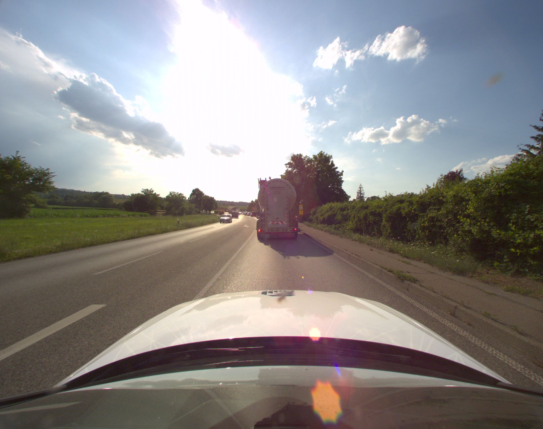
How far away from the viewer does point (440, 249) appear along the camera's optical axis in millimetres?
6340

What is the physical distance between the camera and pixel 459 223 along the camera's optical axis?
5.87m

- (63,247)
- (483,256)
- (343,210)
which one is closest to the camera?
(483,256)

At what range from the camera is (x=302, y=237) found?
42.2 ft

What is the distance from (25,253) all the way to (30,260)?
900mm

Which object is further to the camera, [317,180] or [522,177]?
[317,180]

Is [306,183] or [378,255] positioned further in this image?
[306,183]

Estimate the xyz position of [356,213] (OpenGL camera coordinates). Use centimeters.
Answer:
(548, -1, -1366)

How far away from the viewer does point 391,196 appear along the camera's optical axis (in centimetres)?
1132

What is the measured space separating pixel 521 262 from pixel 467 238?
1.23 meters

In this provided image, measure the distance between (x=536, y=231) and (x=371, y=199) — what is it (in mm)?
10324

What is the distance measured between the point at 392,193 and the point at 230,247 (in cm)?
913

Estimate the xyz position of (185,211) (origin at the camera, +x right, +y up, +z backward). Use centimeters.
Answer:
(-3336, 78, -7575)

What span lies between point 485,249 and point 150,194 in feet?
296

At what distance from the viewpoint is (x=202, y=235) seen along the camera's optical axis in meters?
14.6

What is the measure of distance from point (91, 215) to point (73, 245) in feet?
148

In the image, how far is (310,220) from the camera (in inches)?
1071

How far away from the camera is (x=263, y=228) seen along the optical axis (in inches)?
477

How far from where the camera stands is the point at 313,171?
111 feet

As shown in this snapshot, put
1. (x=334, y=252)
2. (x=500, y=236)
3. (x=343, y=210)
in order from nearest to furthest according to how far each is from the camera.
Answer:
(x=500, y=236)
(x=334, y=252)
(x=343, y=210)

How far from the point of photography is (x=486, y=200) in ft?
16.8

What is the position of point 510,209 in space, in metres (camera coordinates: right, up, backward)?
(5.30, 0.08, -4.58)

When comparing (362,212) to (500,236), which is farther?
(362,212)
